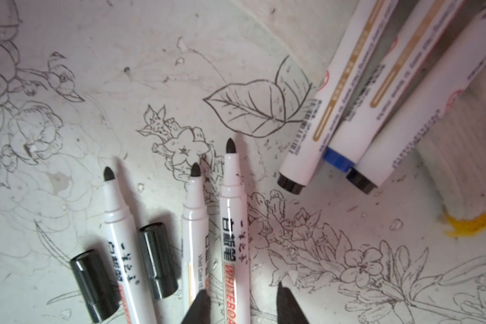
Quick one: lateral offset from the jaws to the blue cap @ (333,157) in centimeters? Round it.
4cm to the right
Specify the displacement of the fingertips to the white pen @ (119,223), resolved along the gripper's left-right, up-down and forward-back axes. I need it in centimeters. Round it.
6cm to the left, 2cm up, 3cm forward
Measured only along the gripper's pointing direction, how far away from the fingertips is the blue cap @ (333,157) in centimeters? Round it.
3cm
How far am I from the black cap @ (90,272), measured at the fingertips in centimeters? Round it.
8cm
